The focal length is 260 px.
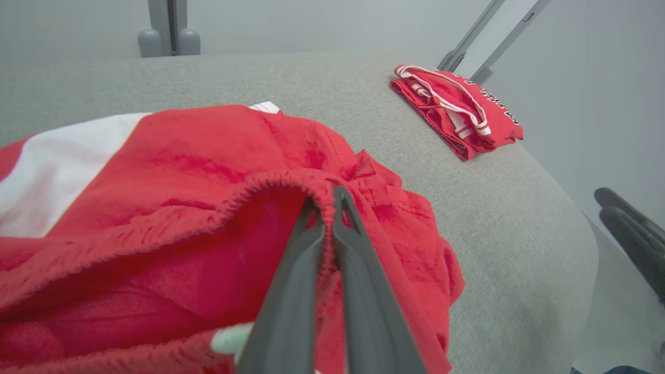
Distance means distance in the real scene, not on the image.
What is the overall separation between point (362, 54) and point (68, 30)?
0.476 metres

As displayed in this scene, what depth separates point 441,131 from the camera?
13.33 inches

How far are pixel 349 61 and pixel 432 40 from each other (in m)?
0.706

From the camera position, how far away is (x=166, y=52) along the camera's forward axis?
1.619 ft

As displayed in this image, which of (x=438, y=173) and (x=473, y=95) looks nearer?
(x=438, y=173)

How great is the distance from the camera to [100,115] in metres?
0.199

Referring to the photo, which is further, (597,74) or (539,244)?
(597,74)

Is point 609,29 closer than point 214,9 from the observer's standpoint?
No

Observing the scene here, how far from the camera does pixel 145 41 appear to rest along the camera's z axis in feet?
1.487

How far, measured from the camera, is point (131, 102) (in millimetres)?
216

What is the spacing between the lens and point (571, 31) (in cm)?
77.9

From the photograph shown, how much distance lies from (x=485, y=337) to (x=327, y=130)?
0.701ft

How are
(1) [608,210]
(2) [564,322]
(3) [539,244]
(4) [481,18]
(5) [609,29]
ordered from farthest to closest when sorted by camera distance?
(4) [481,18], (5) [609,29], (3) [539,244], (2) [564,322], (1) [608,210]

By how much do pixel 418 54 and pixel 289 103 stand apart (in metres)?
0.384

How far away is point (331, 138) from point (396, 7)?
2.349 ft

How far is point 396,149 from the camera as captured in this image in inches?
11.48

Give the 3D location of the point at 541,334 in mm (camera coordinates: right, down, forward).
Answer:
(195, 138, 236)

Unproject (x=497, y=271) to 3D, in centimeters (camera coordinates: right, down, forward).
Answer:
(16.0, 8.3, 25.2)

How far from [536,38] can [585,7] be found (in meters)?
0.152

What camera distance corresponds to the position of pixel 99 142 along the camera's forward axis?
0.514ft

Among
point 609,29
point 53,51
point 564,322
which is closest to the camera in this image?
point 564,322

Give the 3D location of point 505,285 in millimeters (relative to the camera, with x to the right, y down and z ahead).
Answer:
(165, 95, 247)

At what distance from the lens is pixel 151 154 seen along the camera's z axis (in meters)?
0.158
